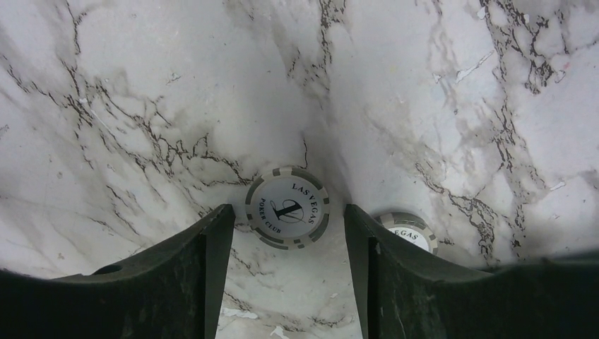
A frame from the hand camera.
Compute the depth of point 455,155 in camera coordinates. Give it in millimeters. 139
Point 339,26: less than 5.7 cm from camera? no
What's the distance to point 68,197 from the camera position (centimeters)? 15.3
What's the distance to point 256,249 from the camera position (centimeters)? 16.2
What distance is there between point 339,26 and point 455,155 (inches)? 3.0
